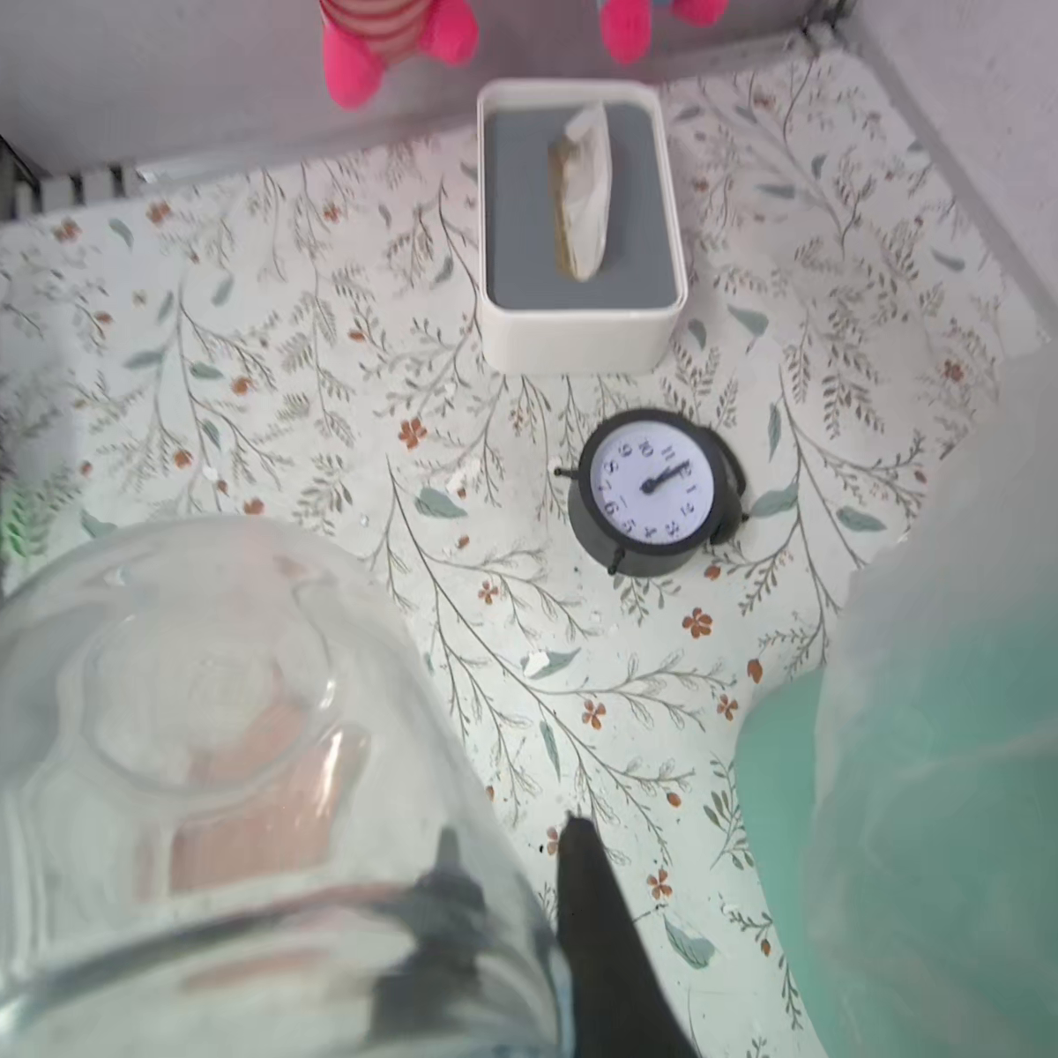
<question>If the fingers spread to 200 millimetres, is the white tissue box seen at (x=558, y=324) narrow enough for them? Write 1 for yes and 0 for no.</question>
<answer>1</answer>
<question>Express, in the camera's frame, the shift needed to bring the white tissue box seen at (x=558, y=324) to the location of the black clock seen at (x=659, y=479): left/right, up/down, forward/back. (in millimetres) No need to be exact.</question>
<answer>58 millimetres to the right, 85 millimetres down, 4 millimetres back</answer>
